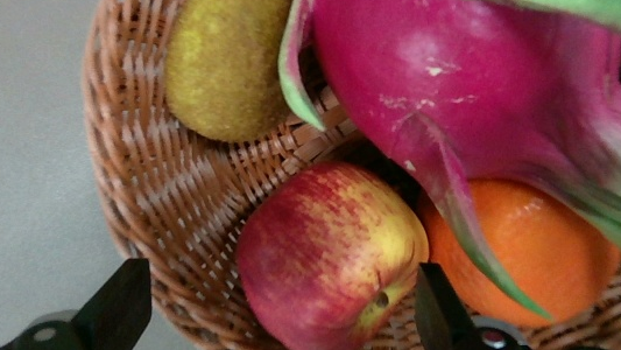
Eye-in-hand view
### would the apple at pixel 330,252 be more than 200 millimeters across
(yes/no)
no

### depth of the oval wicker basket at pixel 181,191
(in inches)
7.6 inches

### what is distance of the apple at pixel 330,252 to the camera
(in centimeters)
15.2 centimeters

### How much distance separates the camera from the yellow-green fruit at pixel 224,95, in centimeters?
16.6 centimeters

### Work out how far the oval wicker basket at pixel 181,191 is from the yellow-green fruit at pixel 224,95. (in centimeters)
5.4 centimeters

